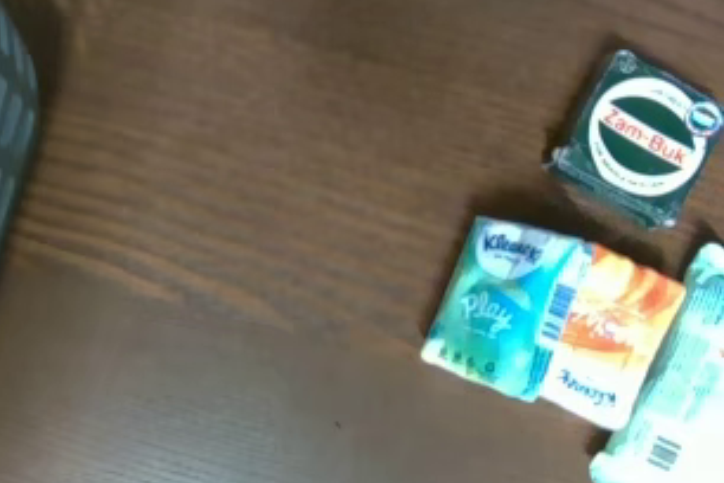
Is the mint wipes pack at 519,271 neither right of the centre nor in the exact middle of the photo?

no

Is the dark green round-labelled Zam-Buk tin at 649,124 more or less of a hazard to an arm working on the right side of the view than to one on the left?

more

